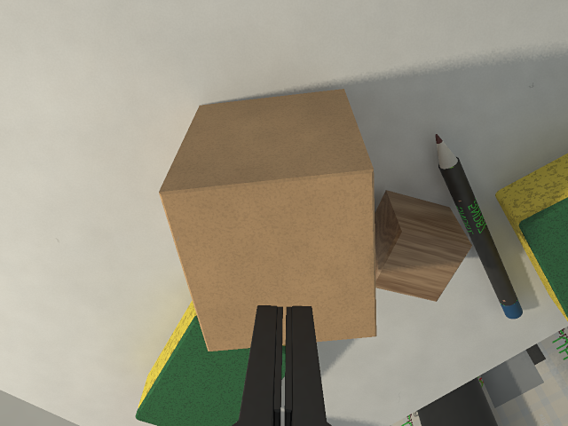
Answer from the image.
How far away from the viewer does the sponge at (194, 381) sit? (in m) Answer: 0.284
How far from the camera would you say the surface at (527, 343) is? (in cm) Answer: 31.7
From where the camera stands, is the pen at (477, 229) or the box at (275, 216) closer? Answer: box
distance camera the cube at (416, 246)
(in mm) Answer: 223
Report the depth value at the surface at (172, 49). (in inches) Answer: 8.3
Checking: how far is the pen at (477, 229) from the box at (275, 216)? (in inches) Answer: 5.8
